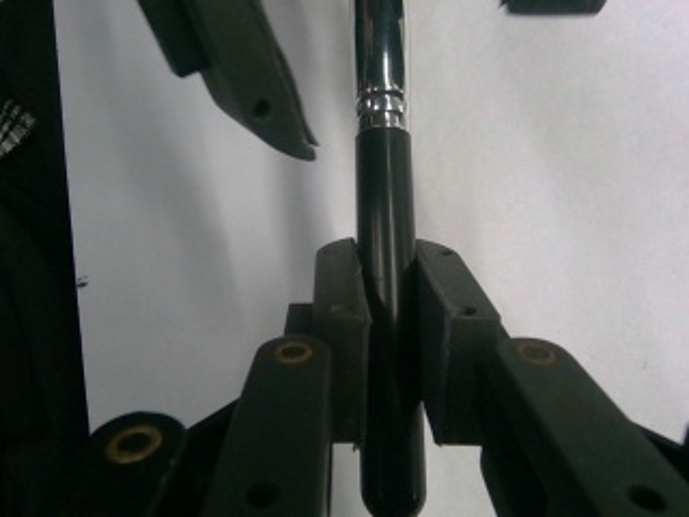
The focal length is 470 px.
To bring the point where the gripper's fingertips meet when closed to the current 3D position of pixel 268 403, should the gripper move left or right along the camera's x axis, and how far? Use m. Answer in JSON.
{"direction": "left", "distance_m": 0.017}

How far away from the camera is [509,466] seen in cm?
6.4

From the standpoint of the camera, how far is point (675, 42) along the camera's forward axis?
18.0 cm

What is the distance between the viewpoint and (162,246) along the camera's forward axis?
14.6 centimetres

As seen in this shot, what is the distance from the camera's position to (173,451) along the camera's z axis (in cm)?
5.2

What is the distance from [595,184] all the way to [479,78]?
2.18 inches

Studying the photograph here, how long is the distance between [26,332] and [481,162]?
0.188m

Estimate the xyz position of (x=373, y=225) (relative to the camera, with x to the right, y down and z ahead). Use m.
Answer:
(0.005, -0.006, 0.084)

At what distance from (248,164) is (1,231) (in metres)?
0.125

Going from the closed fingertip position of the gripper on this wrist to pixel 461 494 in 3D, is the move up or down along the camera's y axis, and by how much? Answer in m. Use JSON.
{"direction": "down", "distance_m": 0.059}

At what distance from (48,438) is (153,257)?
91 mm

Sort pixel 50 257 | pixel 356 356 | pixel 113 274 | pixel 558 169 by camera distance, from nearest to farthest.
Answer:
pixel 356 356 → pixel 113 274 → pixel 558 169 → pixel 50 257

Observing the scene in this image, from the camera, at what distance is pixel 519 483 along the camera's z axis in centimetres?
6.1

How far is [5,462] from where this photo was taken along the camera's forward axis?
17.2 centimetres

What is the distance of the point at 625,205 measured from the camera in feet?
0.533

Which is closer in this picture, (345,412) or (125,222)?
(345,412)

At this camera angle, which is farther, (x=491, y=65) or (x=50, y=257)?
(x=50, y=257)

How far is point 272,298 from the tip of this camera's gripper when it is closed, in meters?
0.045

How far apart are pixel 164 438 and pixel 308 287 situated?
93 mm

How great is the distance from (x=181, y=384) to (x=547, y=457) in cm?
11.1

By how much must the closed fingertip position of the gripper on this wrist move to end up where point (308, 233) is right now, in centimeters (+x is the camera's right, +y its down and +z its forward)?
(-1.9, -1.4, 3.8)

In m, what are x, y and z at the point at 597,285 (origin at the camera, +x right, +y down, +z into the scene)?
(0.084, 0.009, 0.155)

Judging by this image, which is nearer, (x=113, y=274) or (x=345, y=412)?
(x=345, y=412)

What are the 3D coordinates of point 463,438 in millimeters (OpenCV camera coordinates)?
(19, 29, 75)

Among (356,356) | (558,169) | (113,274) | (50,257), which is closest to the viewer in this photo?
(356,356)

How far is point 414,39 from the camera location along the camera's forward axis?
6.70 inches

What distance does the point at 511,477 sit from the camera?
0.063m
